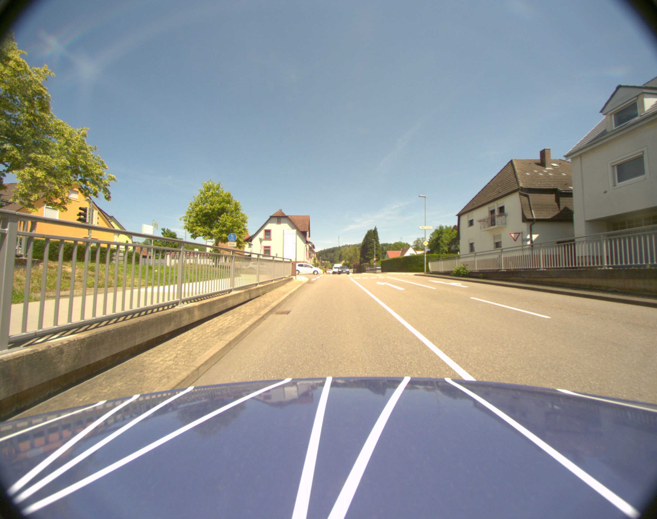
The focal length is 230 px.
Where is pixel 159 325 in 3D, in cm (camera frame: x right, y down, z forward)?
(-279, 104, 378)

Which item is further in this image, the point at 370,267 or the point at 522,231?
the point at 370,267

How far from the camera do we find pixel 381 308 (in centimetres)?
769

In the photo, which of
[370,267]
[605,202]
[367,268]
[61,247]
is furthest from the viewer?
[367,268]

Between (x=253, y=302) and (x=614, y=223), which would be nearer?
(x=253, y=302)

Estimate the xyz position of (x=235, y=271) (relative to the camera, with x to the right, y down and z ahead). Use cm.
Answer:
(-296, 30, 725)

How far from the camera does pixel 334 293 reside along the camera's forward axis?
38.0ft

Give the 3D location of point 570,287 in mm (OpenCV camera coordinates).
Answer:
(9843, 1029, 9445)

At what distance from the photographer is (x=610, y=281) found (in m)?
7.97

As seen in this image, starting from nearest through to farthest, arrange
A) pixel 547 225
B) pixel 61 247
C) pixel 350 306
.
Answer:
pixel 350 306, pixel 547 225, pixel 61 247

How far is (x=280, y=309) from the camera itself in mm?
8006

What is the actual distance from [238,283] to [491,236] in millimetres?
23776

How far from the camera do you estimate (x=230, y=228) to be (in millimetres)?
19843

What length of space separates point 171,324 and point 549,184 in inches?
1050

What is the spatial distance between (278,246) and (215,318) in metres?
34.1

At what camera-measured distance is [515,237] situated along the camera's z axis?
18552 mm

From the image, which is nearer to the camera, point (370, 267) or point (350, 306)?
point (350, 306)

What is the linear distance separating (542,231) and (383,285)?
47.0 feet

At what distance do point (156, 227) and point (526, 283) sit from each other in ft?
79.3

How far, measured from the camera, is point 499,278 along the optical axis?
1349 centimetres

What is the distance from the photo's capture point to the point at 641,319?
223 inches

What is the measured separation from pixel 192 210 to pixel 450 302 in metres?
22.5

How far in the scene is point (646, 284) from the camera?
7147 millimetres
